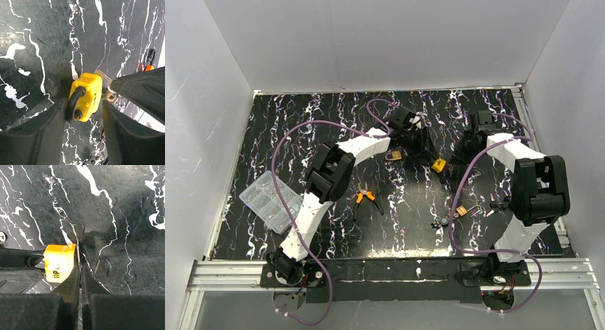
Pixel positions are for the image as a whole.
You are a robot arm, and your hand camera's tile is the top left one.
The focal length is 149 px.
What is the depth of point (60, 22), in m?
0.13
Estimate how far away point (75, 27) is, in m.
0.15
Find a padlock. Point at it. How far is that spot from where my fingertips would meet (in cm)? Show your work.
Where the fingertips would meet: pixel (83, 101), depth ~ 14.9 cm
Padlock: pixel (85, 96), depth ~ 15.1 cm
Forward = object depth - fingertip depth = 15.1 - 14.9 = 0.2 cm
Right of the fingertips ~ 0.2 cm
Down from the fingertips ~ -0.5 cm
Total distance = sqrt(forward**2 + right**2 + down**2) = sqrt(0.2**2 + 0.2**2 + (-0.5)**2) = 0.6 cm
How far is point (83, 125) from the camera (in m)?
0.24
